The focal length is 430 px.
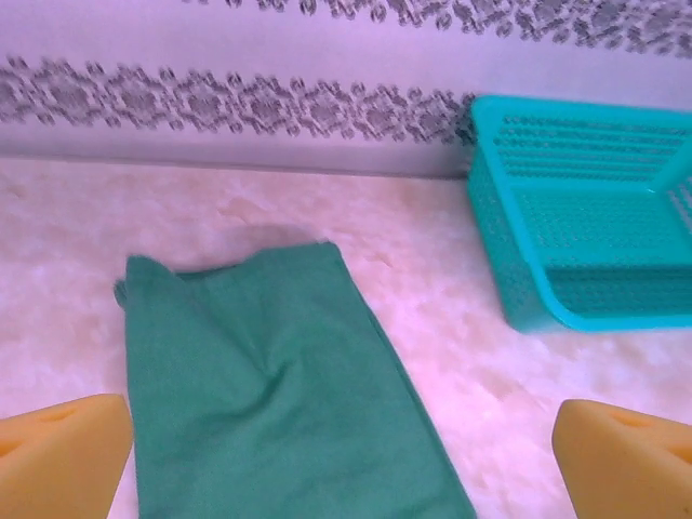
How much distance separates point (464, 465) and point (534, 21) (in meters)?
0.39

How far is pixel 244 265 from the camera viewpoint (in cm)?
37.8

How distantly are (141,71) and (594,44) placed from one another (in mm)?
422

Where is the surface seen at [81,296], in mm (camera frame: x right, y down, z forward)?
(-225, 29, 369)

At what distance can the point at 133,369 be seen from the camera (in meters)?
0.31

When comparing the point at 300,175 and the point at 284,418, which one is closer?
the point at 284,418

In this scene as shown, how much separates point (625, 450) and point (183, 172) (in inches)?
17.97

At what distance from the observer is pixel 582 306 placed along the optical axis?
0.46 metres

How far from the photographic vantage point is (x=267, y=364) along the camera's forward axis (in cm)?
34.8

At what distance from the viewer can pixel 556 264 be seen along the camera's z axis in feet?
1.59

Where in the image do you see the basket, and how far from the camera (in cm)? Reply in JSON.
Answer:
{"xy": [589, 248], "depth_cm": 50.5}

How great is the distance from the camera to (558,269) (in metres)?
0.48

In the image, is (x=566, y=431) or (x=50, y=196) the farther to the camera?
(x=50, y=196)

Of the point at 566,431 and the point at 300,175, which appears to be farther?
the point at 300,175

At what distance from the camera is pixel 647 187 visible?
1.855ft

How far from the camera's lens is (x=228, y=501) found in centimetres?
30.6

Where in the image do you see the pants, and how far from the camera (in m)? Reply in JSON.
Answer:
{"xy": [270, 378], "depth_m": 0.344}

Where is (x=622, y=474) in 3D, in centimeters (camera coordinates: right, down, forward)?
(4.9, 3.7, 7.3)

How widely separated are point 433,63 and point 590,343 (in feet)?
1.07
